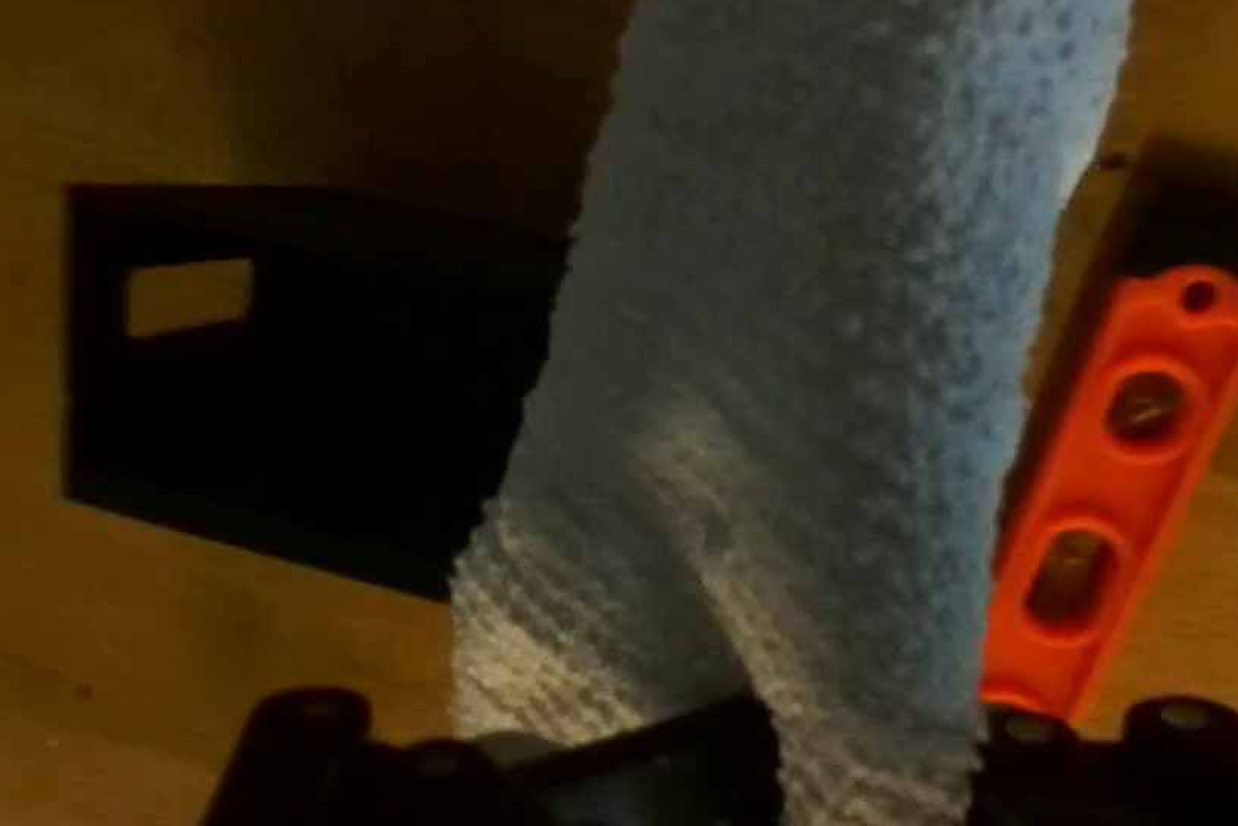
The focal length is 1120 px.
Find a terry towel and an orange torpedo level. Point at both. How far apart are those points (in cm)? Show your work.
Terry towel: pixel (792, 396), depth ≈ 13.0 cm
Orange torpedo level: pixel (1123, 485), depth ≈ 33.6 cm
Difference in the image plane ≈ 14.3 cm
Depth difference = 33.6 - 13.0 = 20.6 cm
Straight-line distance = √(difference in the image plane² + depth difference²) = √(14.3² + 20.6²) = 25.1 cm
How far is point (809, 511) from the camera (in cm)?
12.9
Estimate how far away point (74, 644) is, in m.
0.479
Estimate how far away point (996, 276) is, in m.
0.127
